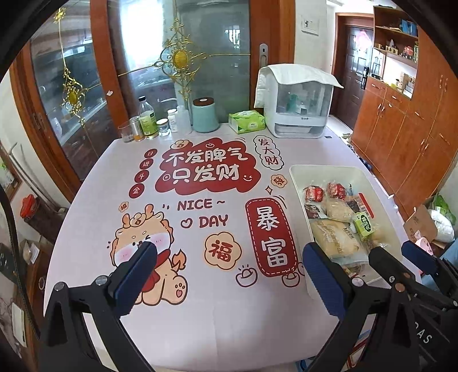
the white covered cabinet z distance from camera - 55.2 centimetres
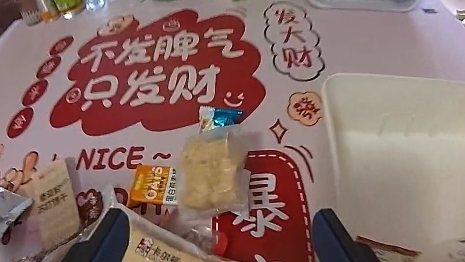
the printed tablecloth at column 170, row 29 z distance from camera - 48.8 centimetres
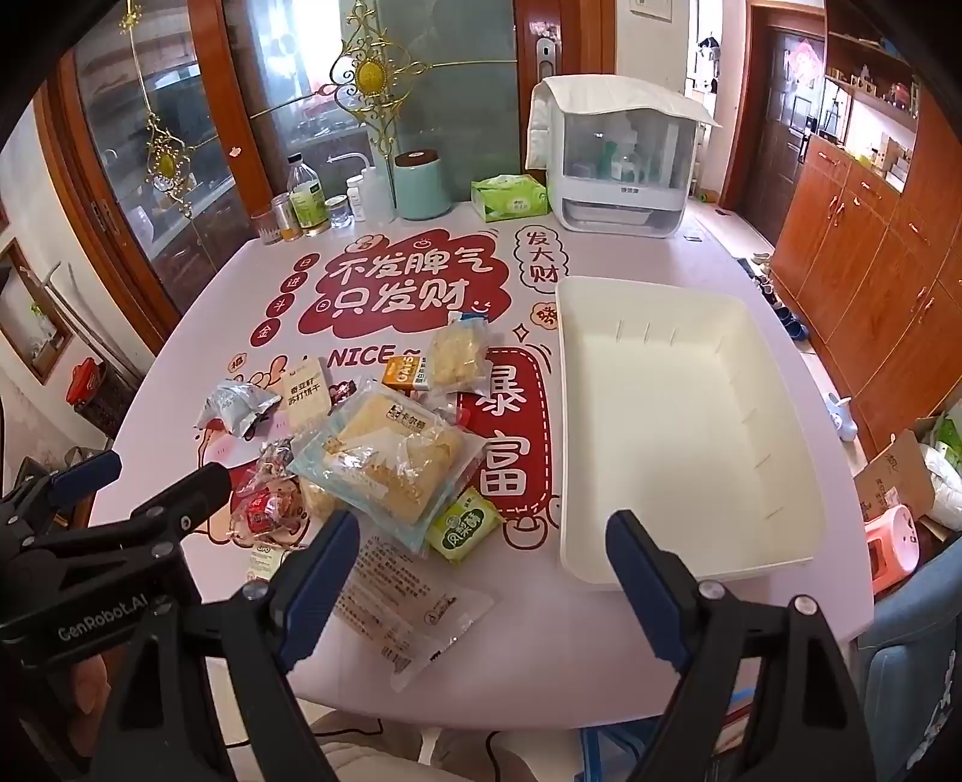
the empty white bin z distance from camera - 34.2 centimetres
